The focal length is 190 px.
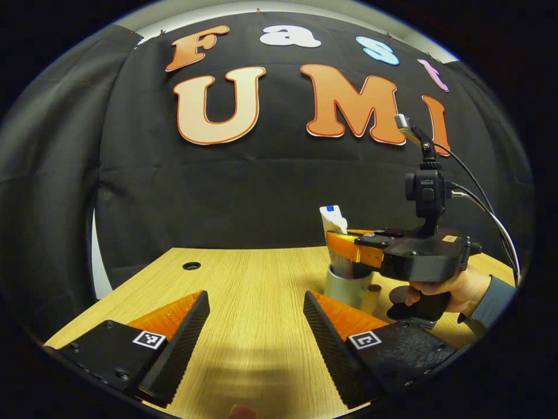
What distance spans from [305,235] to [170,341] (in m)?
0.62

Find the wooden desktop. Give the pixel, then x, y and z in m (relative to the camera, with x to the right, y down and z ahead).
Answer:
(257, 273), at (-0.057, 0.201, 0.481)

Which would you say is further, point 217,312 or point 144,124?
point 144,124

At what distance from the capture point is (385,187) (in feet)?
2.06

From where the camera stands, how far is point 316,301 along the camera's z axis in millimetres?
126

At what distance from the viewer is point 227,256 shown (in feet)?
1.96

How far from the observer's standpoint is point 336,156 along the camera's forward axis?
586 millimetres

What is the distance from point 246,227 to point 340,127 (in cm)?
51.4

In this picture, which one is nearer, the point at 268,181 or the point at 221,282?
the point at 221,282

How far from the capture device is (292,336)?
0.25m

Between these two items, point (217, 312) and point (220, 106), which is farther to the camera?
point (220, 106)

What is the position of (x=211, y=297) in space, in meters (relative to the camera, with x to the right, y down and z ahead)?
(-0.148, 0.227, 0.357)

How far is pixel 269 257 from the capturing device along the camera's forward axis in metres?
0.59

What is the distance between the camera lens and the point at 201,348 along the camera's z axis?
19.8 cm

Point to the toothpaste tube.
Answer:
[333,220]

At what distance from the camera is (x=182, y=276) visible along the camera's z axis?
0.44m

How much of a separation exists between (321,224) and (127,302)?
0.66 meters

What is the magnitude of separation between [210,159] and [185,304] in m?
0.56

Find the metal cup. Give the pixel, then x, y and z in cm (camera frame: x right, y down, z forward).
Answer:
(347,288), at (11.6, 14.3, 26.5)

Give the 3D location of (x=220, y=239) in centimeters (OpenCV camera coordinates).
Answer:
(-21.4, 12.5, 64.7)
